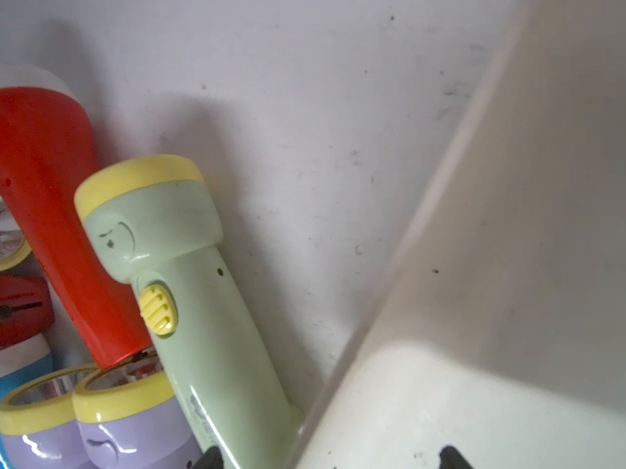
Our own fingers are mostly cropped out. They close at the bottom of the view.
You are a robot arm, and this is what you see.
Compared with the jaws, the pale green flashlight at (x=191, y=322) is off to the left.
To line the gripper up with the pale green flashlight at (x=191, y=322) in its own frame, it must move 2.2 centimetres up.
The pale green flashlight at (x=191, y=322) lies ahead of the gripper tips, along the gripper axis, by 3.4 centimetres.
